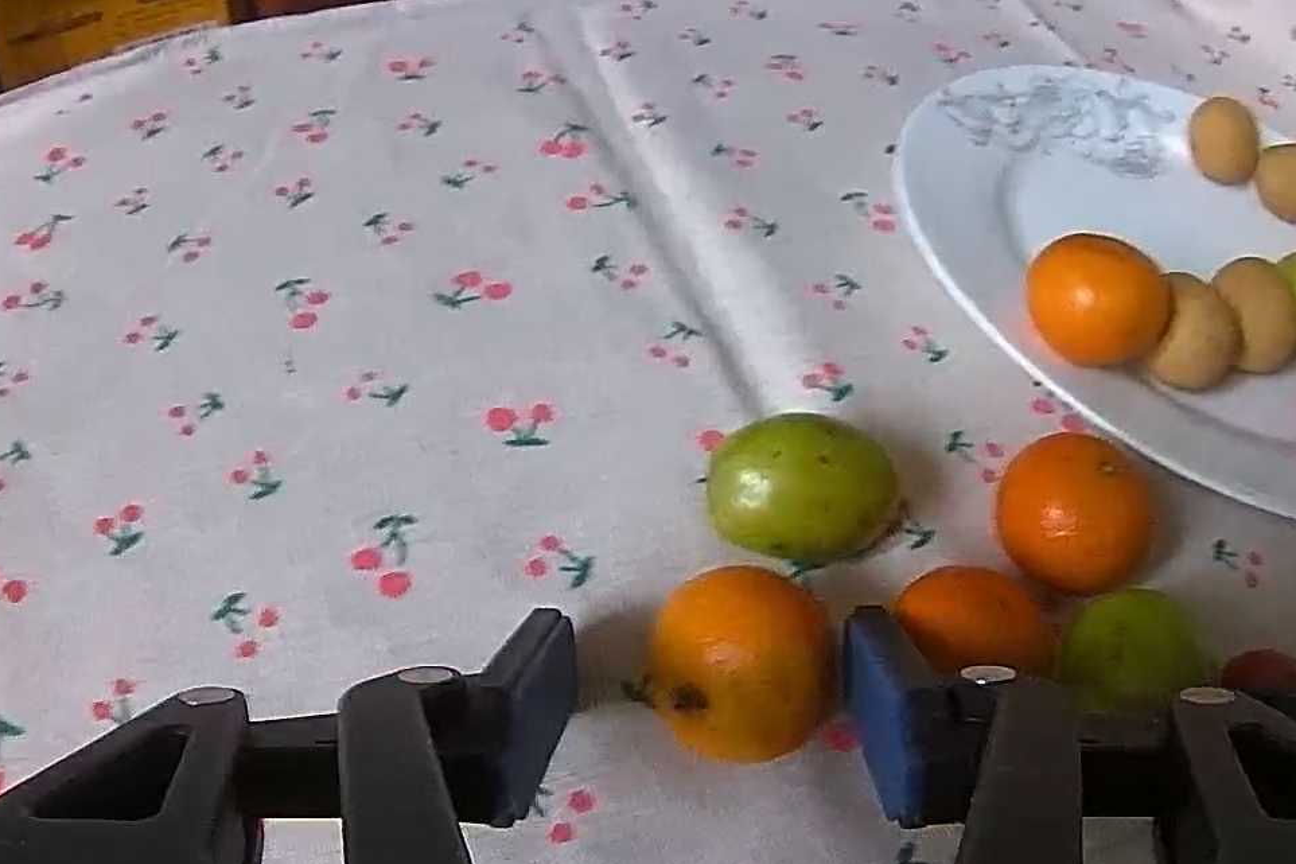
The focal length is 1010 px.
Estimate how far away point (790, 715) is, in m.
0.15
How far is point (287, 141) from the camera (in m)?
0.27
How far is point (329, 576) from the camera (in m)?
0.17
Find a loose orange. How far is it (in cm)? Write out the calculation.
Pixel: (742, 661)
Endpoints: (740, 567), (740, 763)
Span in the image = 763 - 567 = 196 px
Real span: about 3.1 cm
Depth = focal length * real span / span in the image = 1010 * 3.1 / 196 = 16.0 cm
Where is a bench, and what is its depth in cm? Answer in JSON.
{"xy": [246, 267], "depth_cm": 22.8}
